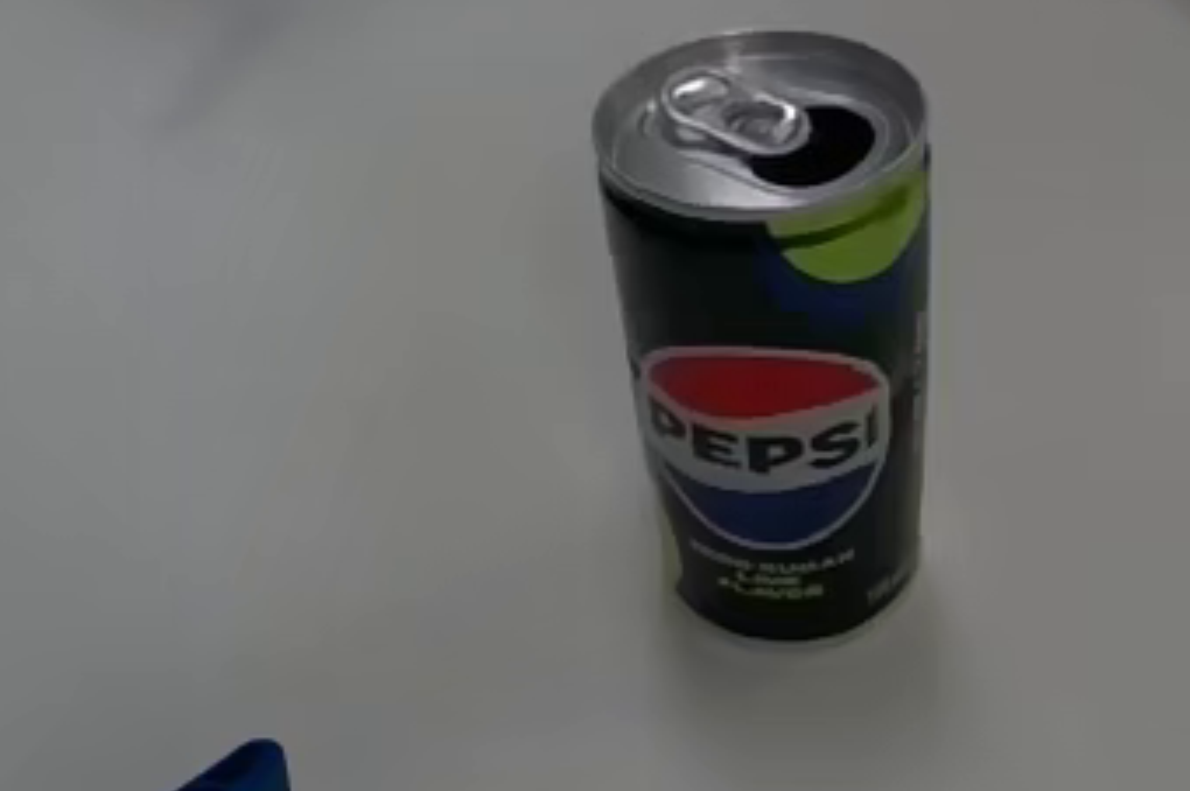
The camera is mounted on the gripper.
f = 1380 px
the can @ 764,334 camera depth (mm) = 207
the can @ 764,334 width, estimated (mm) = 50
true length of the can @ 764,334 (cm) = 10.9
